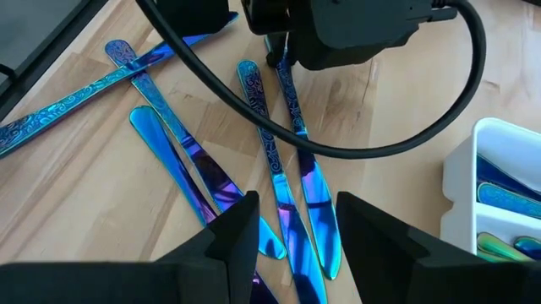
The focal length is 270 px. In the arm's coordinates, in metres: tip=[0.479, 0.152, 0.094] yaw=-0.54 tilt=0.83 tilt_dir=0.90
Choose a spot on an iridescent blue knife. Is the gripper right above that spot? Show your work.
Iridescent blue knife: pixel (303, 262)
Where the gripper would land: (268, 239)
Offset right in the image: about 0.024 m
Offset up in the image: about -0.015 m
Image right, in the arm's axes = (cos(yaw), sin(yaw)) = (cos(-0.54), sin(-0.54)) = (0.858, -0.514)
Image up, in the arm's axes = (-sin(yaw), cos(yaw)) = (0.514, 0.858)
Move = offset right * image right + offset up * image up = 0.024 * (0.858, -0.514) + (-0.015) * (0.514, 0.858) = (0.013, -0.025) m
Goal = tip + move = (0.479, 0.152) + (0.013, -0.025) = (0.492, 0.127) m
Length of the move = sqrt(0.013^2 + (-0.025)^2) = 0.028 m
Lined up (within 0.02 m)? 0.028 >= 0.02, so no
